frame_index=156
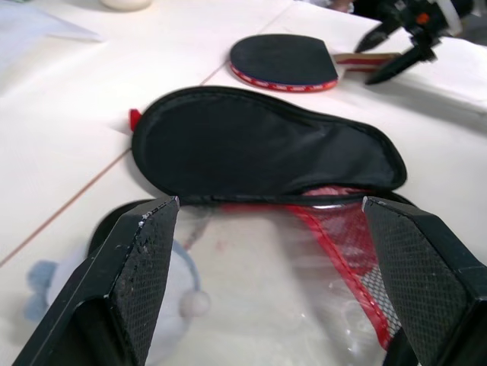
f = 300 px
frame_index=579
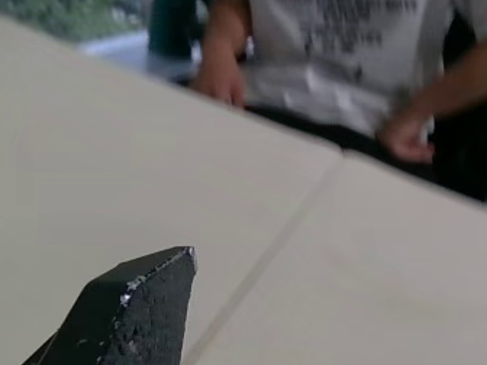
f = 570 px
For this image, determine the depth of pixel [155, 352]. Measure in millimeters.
82 mm
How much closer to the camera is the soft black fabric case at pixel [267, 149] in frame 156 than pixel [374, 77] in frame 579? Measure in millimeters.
662 mm
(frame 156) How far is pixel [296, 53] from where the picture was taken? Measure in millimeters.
441 mm
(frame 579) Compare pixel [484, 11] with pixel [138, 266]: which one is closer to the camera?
pixel [138, 266]
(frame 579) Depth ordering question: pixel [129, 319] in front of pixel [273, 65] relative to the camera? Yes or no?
yes
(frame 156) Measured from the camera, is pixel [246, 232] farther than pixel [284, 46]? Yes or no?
no
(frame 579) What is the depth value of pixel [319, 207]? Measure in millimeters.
425 mm
